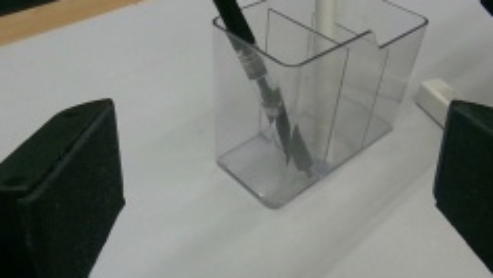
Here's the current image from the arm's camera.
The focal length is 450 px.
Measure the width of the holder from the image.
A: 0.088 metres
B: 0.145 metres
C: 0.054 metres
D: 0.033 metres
B: 0.145 metres

